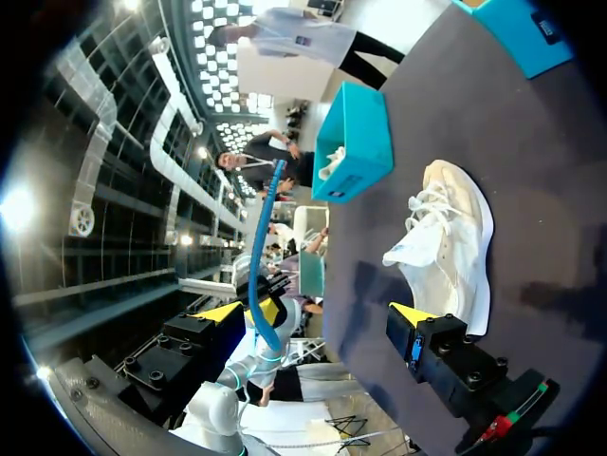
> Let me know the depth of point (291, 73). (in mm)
Maybe 3987 millimetres.
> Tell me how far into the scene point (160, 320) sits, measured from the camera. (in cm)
Its depth is about 411.5 centimetres.
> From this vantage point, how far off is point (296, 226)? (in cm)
251.0 centimetres, roughly.
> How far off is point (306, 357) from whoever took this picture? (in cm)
It's roughly 311.0 centimetres from the lens.
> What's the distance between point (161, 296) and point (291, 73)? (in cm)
Looks like 702.2 centimetres.
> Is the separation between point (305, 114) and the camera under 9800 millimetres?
Yes.
